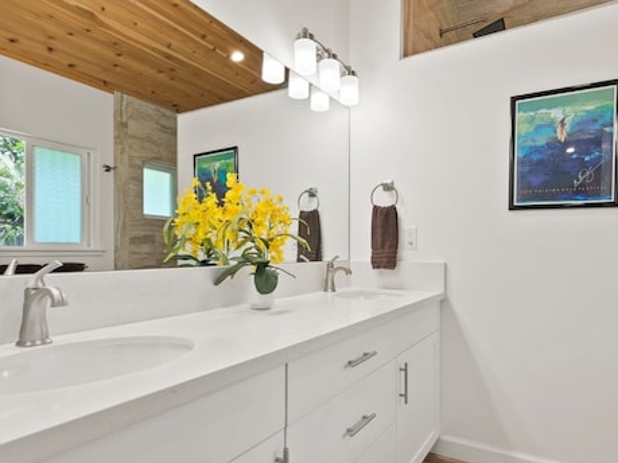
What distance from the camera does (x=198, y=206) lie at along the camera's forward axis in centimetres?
146

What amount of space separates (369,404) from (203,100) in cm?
123

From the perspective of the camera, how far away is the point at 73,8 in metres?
1.20

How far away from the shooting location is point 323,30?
2245mm

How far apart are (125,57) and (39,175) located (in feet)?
1.54

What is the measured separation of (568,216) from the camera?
5.54 feet

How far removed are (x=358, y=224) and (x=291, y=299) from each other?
67cm

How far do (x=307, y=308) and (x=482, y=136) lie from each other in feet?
3.87

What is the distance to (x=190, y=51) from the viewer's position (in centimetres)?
156

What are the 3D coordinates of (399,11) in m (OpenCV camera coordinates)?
(0.50, -1.20, 2.26)

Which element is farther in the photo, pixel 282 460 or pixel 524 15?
pixel 524 15

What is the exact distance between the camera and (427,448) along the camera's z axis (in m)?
1.78

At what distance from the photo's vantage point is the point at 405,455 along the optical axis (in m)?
1.57

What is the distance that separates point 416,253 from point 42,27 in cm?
168

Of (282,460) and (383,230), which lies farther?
(383,230)

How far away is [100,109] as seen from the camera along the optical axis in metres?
1.24

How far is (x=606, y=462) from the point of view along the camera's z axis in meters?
1.58

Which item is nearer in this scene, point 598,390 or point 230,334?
point 230,334

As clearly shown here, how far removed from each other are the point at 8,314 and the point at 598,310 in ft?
6.61

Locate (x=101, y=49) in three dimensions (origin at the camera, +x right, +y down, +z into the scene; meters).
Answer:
(-0.59, -0.53, 1.27)

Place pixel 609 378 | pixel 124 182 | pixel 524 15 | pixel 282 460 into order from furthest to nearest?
pixel 524 15, pixel 609 378, pixel 124 182, pixel 282 460

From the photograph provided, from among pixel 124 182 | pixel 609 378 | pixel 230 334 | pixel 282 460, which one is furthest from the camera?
pixel 609 378

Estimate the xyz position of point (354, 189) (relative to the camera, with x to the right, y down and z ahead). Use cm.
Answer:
(26, -24, 231)
